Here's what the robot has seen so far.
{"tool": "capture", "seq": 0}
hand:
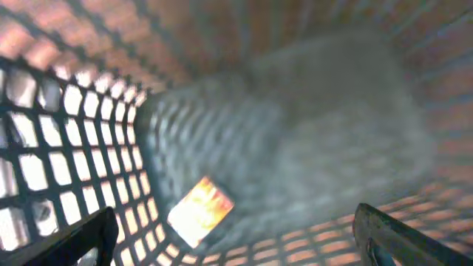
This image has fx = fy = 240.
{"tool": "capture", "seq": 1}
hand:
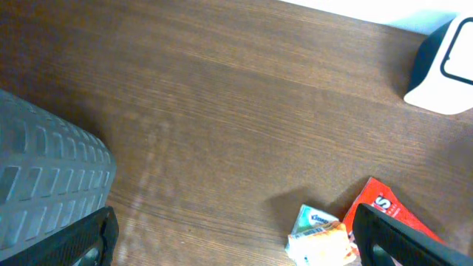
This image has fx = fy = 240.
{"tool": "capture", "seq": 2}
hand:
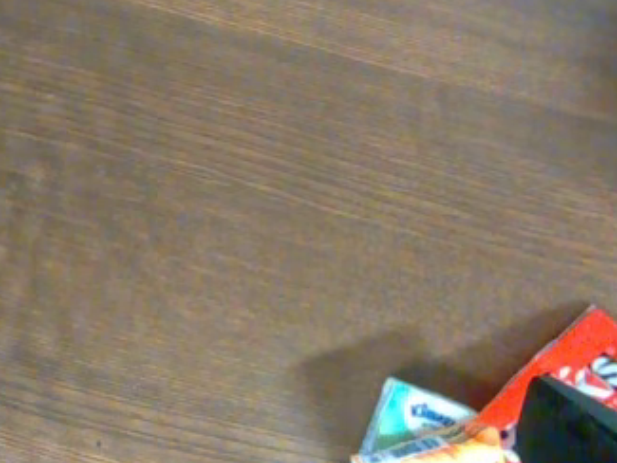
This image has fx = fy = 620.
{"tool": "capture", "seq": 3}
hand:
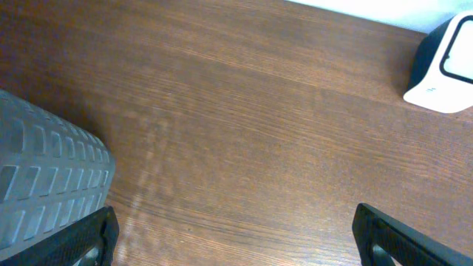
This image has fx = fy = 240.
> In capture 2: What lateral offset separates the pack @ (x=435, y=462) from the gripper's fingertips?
Right by 0.109 metres
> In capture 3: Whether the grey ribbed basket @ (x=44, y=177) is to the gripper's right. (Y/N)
N
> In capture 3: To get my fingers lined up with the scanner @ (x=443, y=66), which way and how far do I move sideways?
Right by 0.299 metres
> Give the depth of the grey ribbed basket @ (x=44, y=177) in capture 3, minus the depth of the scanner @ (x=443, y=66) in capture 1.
-0.140 metres
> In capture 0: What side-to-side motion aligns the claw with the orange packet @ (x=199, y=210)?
Left by 0.047 metres
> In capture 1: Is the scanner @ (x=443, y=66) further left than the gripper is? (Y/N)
N
